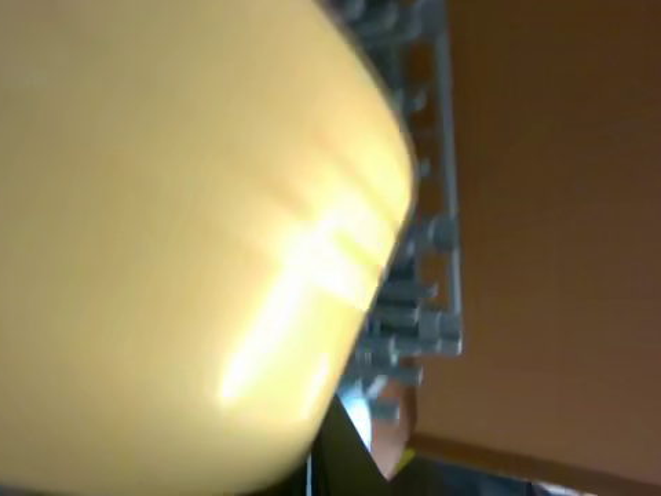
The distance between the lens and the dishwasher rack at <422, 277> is 42.5 centimeters.
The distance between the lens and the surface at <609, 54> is 37.4 centimeters.
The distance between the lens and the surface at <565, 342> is 50.6 centimeters.
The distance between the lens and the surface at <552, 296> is 48.5 centimeters.
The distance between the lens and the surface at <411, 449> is 64.9 centimeters.
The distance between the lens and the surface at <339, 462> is 6.2 centimeters.
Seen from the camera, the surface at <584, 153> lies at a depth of 40.8 centimeters.
